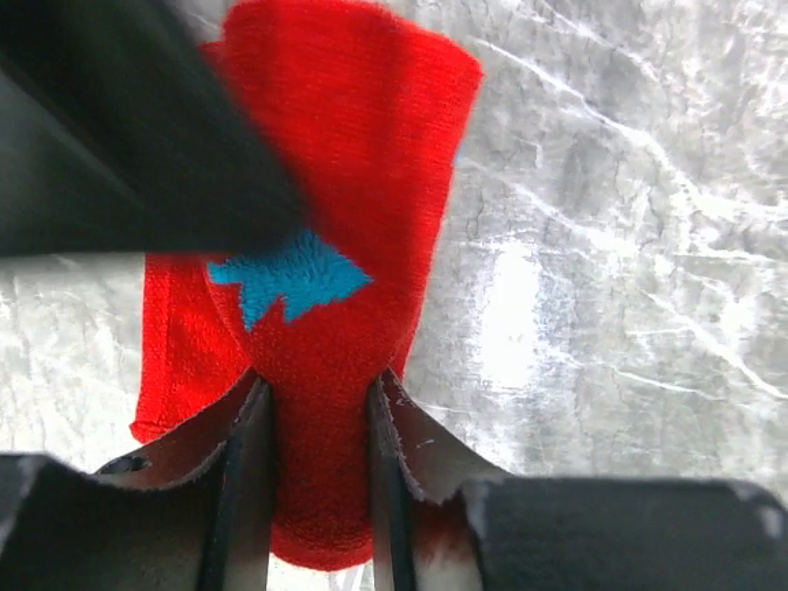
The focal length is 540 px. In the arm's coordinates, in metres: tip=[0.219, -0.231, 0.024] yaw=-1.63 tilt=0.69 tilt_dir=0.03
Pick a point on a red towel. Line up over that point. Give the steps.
Red towel: pixel (358, 94)
Where the gripper would land: (327, 369)
Gap right in the picture ≈ 0.009 m
Gap up in the picture ≈ 0.070 m
Picture right, in the arm's axes = (cos(yaw), sin(yaw)) = (cos(-1.63), sin(-1.63)) = (-0.059, -0.998)
Picture up, in the arm's axes = (-sin(yaw), cos(yaw)) = (0.998, -0.059)
Move = gap right × picture right + gap up × picture up = 0.009 × (-0.059, -0.998) + 0.070 × (0.998, -0.059) = (0.069, -0.013) m
Goal = tip + move = (0.219, -0.231) + (0.069, -0.013) = (0.288, -0.244) m
Distance to move = √(0.069² + (-0.013)²) = 0.070 m
Lined up before moving (within 0.02 m)? 0.070 ≥ 0.02, so no
